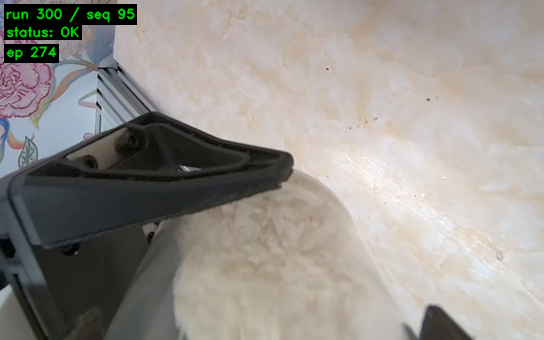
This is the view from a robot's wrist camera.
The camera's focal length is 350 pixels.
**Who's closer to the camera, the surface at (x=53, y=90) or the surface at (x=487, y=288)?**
The surface at (x=487, y=288)

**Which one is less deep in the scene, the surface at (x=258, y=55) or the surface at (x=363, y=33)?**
The surface at (x=363, y=33)

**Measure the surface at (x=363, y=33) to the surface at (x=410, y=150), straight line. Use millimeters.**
100 millimetres

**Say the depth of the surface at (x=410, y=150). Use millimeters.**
295 millimetres

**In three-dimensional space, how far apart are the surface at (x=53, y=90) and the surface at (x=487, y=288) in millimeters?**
715 millimetres

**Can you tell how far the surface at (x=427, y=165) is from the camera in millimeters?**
289 millimetres

